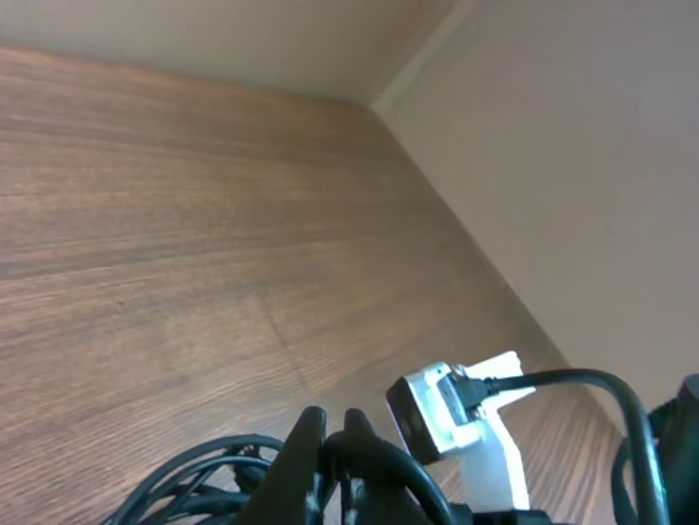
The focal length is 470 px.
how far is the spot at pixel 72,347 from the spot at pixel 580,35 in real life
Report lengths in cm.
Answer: Around 70.9 cm, point to point.
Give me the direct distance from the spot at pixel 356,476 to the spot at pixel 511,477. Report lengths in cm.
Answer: Just about 15.0 cm.
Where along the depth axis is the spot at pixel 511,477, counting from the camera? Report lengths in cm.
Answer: I'd say 18.9 cm.
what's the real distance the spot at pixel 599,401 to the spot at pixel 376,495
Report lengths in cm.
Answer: 76.1 cm
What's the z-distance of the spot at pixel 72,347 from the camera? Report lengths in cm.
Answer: Around 28.4 cm.
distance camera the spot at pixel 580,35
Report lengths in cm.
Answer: It's roughly 65.1 cm from the lens.
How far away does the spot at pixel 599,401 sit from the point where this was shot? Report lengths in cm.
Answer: 70.3 cm or so.
